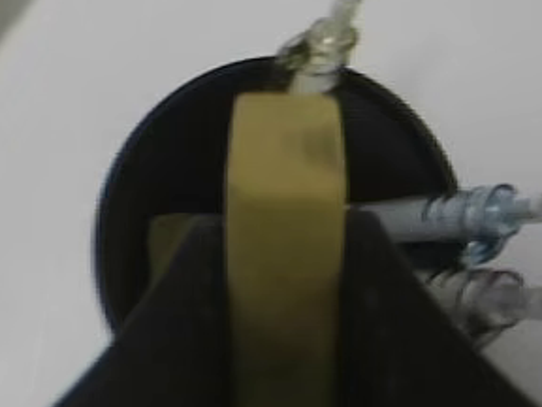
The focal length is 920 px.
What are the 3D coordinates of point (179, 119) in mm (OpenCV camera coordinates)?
(-23, -21, 229)

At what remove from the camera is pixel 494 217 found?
0.627 ft

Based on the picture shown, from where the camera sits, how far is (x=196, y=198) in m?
0.29

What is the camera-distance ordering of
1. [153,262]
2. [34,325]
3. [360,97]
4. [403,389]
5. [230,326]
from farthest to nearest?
[34,325]
[153,262]
[360,97]
[230,326]
[403,389]

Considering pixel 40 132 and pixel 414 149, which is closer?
pixel 414 149

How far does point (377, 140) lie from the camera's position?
0.770 ft

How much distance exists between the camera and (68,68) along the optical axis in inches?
12.21

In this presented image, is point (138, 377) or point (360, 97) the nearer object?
point (138, 377)

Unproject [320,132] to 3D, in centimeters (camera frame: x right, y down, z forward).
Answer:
(0.6, -0.8, 10.4)

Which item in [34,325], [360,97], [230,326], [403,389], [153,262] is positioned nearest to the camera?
[403,389]

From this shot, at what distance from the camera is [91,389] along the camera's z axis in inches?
3.24

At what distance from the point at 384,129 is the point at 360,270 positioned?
13.3 centimetres

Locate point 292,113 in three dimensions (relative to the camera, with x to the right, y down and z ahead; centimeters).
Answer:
(0.3, -1.0, 10.7)

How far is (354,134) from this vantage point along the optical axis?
237mm

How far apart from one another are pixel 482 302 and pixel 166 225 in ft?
0.38

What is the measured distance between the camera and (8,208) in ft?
0.99

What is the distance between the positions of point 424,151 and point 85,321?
12.9 cm

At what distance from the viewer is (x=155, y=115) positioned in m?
0.22

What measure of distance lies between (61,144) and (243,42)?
0.233 feet

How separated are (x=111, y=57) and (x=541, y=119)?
0.15 metres

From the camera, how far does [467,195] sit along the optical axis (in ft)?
0.65

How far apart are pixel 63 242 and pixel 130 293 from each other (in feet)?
0.28

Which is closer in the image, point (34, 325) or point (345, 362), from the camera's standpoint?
point (345, 362)
